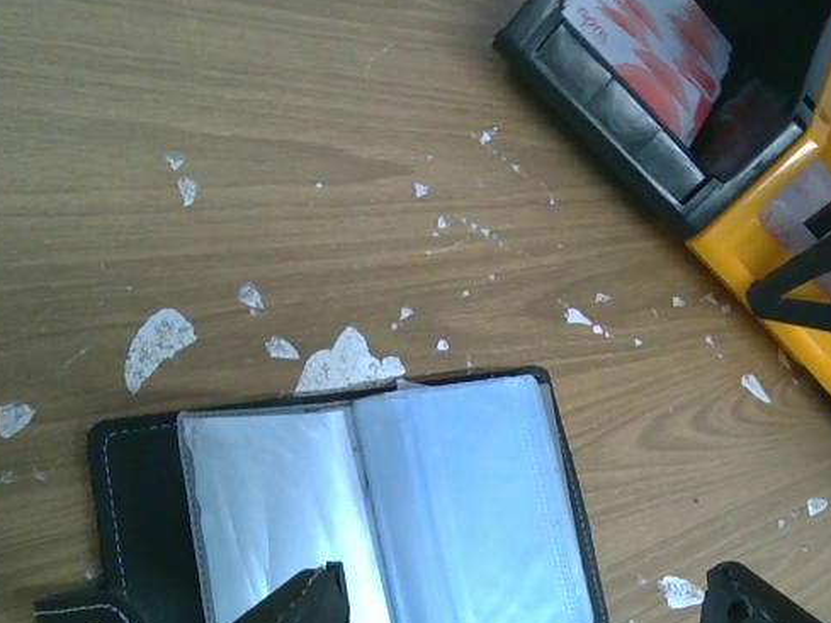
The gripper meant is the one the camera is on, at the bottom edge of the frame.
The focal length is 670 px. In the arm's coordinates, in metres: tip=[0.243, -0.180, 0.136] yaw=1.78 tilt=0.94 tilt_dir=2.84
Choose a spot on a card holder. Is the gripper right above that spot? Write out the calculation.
Card holder: pixel (140, 496)
Where the gripper would land: (285, 607)
Error right in the picture: about -0.043 m
Error up in the picture: about 0.029 m
Picture right, in the arm's axes = (cos(yaw), sin(yaw)) = (cos(1.78), sin(1.78)) = (-0.208, 0.978)
Picture up, in the arm's axes = (-sin(yaw), cos(yaw)) = (-0.978, -0.208)
Move = error right * picture right + error up * picture up = -0.043 * (-0.208, 0.978) + 0.029 * (-0.978, -0.208) = (-0.019, -0.048) m
Goal = tip + move = (0.243, -0.180) + (-0.019, -0.048) = (0.224, -0.228) m
Length of the move = sqrt((-0.019)^2 + (-0.048)^2) = 0.052 m
Lined up (within 0.02 m)? 0.052 >= 0.02, so no
